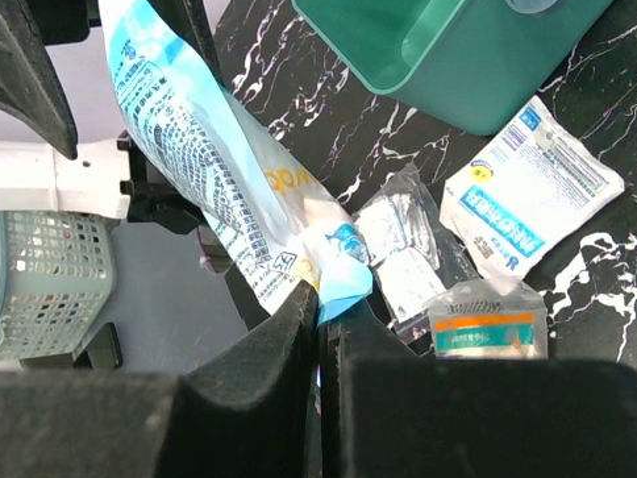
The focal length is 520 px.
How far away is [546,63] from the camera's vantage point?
0.336 m

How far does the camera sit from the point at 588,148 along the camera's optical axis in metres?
0.330

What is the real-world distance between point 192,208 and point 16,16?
374 millimetres

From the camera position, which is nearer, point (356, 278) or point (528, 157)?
point (356, 278)

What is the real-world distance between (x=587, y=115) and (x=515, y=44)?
7.5cm

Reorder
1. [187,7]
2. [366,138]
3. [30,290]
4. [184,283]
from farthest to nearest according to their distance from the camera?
[30,290] > [184,283] > [366,138] > [187,7]

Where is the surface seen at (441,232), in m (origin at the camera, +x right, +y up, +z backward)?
(0.097, 0.005, -0.402)

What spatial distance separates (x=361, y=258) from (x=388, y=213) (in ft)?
0.977

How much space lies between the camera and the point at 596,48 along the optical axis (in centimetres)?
33.2

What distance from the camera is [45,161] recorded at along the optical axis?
0.469 meters

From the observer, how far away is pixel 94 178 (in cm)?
47.8

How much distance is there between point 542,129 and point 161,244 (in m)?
0.577

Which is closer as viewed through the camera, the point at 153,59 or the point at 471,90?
the point at 153,59

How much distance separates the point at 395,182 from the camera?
1.438 ft

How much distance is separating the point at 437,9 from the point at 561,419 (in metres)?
0.459

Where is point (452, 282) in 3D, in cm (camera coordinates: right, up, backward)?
(10.3, -3.3, -39.3)

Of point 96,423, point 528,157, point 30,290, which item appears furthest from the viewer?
point 30,290

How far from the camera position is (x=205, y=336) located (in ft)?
2.128

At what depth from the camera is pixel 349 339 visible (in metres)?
0.093

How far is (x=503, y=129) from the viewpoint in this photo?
35.7 cm

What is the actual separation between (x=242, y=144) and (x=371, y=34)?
325mm

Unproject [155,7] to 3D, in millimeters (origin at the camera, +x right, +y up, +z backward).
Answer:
(-60, 86, -193)

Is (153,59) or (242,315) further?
(242,315)
